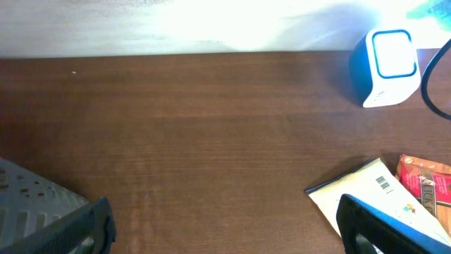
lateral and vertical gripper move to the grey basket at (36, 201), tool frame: Left 7.1 inches, down 3.4 inches
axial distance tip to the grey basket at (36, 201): 3.6 inches
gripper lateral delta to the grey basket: Left 7.1 inches
